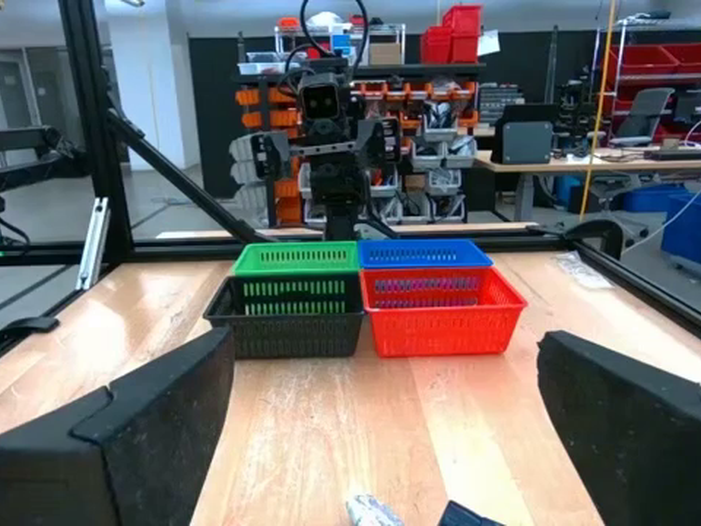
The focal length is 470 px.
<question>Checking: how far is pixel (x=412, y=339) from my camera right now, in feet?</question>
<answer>1.5</answer>
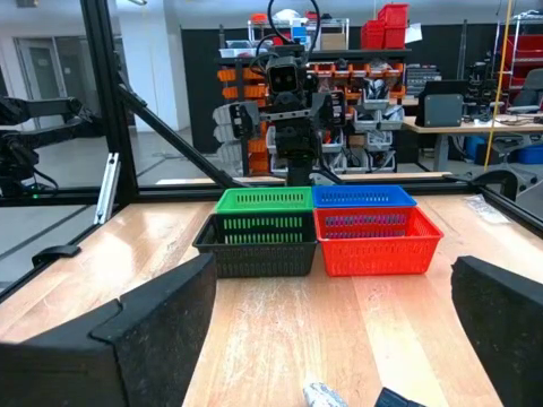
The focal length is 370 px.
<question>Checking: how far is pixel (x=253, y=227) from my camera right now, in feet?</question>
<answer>1.8</answer>
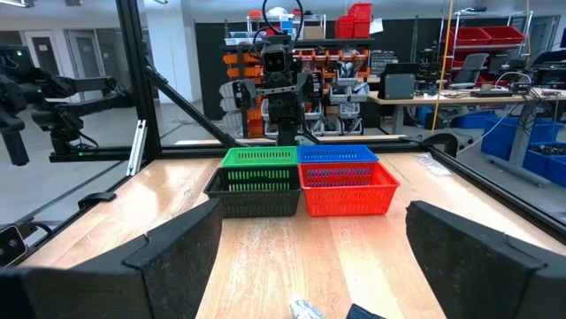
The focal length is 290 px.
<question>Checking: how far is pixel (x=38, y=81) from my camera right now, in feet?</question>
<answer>2.0</answer>
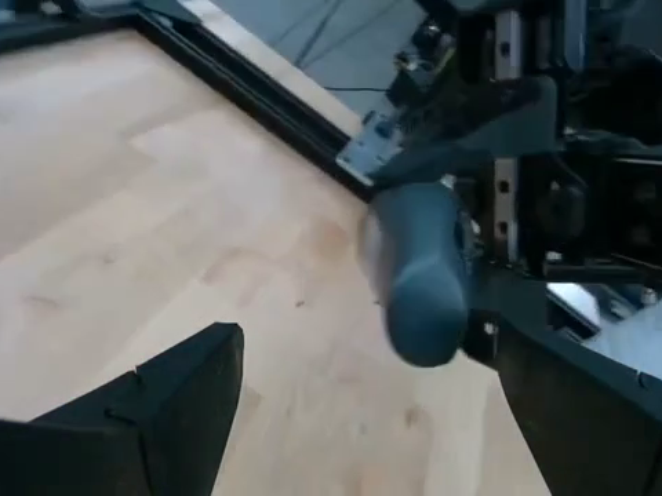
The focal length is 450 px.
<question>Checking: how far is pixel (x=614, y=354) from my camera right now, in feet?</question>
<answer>1.4</answer>
